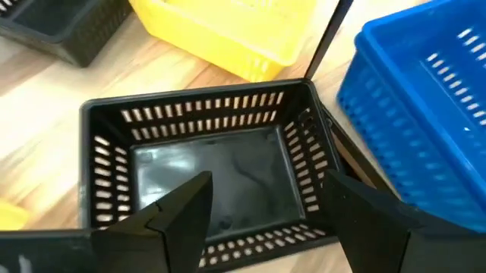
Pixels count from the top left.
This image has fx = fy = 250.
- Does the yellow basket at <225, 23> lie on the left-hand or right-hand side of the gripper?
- I'd say left.
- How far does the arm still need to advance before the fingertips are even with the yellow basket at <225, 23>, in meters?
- Still 0.189 meters.
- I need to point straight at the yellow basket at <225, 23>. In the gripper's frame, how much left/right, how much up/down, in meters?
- The gripper should go 0.032 meters to the left and 0.082 meters up.
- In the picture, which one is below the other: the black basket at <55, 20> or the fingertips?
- In the picture, the fingertips are below the black basket at <55, 20>.
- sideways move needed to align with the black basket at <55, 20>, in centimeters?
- Estimate: 18.8 centimeters to the left.
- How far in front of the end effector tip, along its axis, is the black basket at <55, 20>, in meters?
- Around 0.154 meters to go.
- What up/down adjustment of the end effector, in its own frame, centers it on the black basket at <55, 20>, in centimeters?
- The gripper's vertical error to the black basket at <55, 20>, expressed in its own frame, is 8.2 centimeters up.
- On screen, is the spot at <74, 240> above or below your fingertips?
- The spot at <74, 240> appears below the fingertips in the picture.
